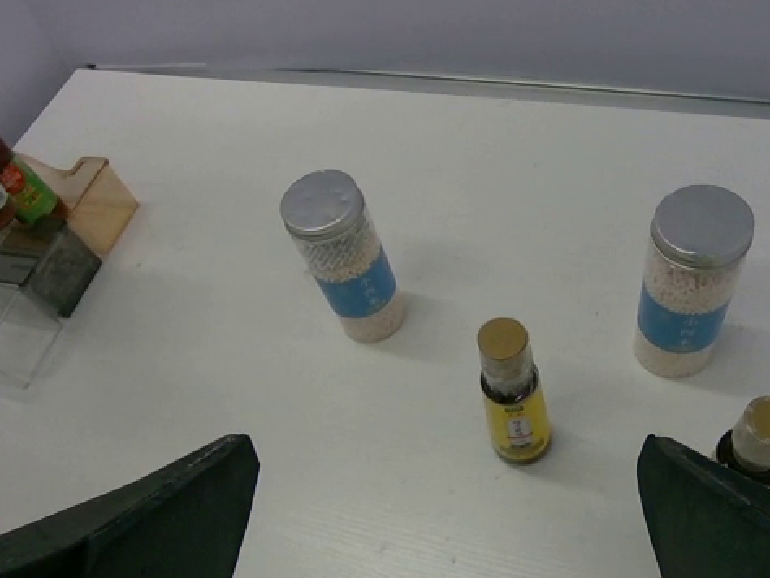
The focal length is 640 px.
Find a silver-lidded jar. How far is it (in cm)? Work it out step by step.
Pixel: (324, 210)
Edge pixels: (312, 275), (377, 239)
Size in the image = √((377 - 312)² + (275 - 239)²) = 74 px
Actual size ≈ 5.5 cm
Distance = focal length × actual size / size in the image = 640 × 5.5 / 74 = 47.6 cm
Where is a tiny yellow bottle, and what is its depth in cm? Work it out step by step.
Pixel: (515, 405)
Edge pixels: (484, 397), (540, 384)
Size in the image = √((540 - 484)² + (397 - 384)²) = 57 px
Actual size ≈ 3.5 cm
Distance = focal length × actual size / size in the image = 640 × 3.5 / 57 = 39.3 cm
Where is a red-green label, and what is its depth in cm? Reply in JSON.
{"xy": [34, 198], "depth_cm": 60.3}
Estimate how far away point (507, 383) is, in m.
0.374
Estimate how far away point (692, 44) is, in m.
0.626
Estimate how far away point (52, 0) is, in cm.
82.5
